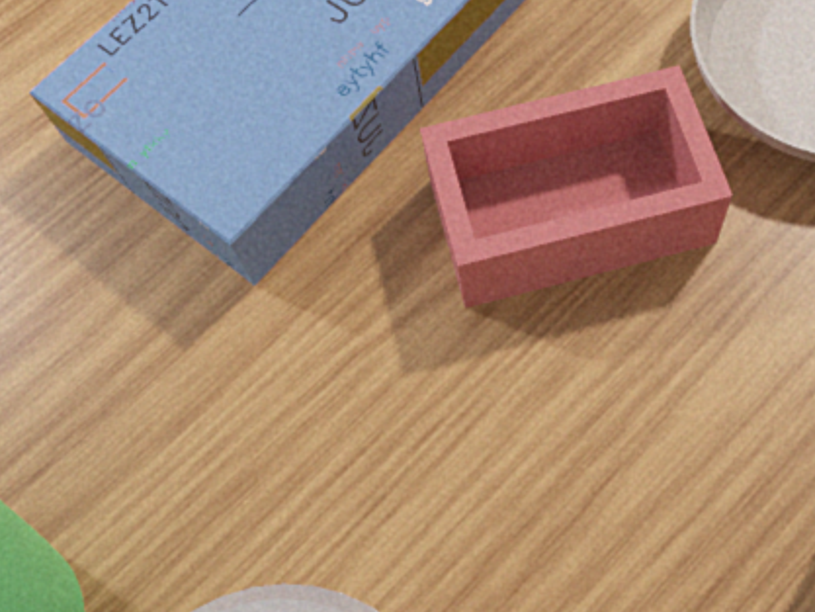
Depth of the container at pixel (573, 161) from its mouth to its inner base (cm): 2.4
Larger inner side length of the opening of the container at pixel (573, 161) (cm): 6.7
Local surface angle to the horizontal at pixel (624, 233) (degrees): 89
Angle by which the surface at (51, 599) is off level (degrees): 83
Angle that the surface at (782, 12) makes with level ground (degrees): 0
